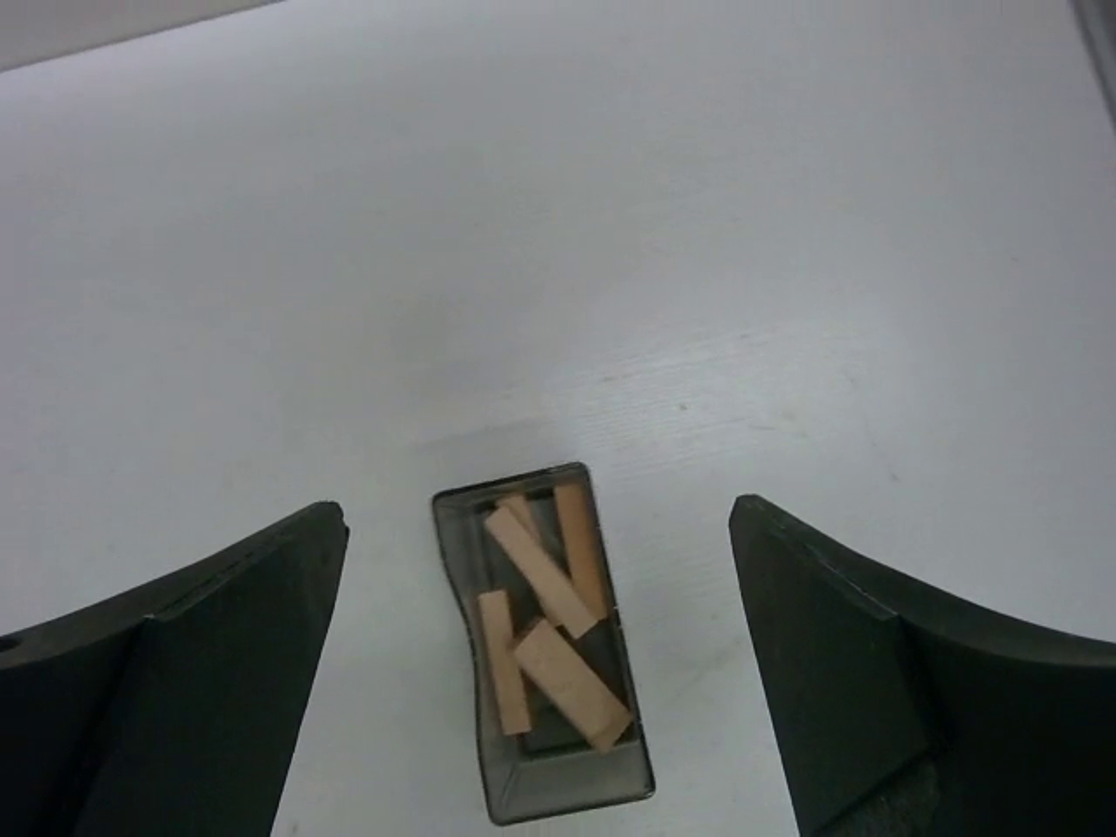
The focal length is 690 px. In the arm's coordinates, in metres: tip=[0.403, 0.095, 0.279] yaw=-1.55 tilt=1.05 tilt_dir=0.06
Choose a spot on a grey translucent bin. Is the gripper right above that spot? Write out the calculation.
Grey translucent bin: pixel (544, 771)
Going straight down, the gripper lands at: (590, 533)
Error right in the image ≈ -0.029 m
Error up in the image ≈ -0.126 m
Image right, in the arm's axes = (cos(yaw), sin(yaw)) = (cos(-1.55), sin(-1.55)) = (0.021, -1.000)
Image up, in the arm's axes = (-sin(yaw), cos(yaw)) = (1.000, 0.021)
Move = error right * image right + error up * image up = -0.029 * (0.021, -1.000) + (-0.126) * (1.000, 0.021) = (-0.127, 0.026) m
Goal = tip + move = (0.403, 0.095) + (-0.127, 0.026) = (0.276, 0.121) m
Length of the move = sqrt((-0.127)^2 + 0.026^2) = 0.130 m
Lined up (within 0.02 m)? 0.130 >= 0.02, so no
